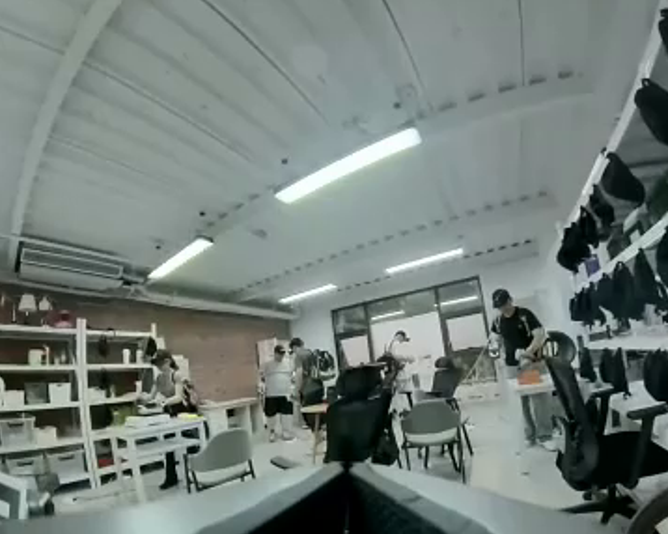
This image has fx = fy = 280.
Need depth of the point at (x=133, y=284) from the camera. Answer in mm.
3627 millimetres
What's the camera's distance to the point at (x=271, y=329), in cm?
592.3 centimetres
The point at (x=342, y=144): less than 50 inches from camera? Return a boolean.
false
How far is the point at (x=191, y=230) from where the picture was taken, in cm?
322.9 centimetres
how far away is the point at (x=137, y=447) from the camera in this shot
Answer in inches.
73.7 inches
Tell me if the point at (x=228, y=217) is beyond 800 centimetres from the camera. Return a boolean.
false
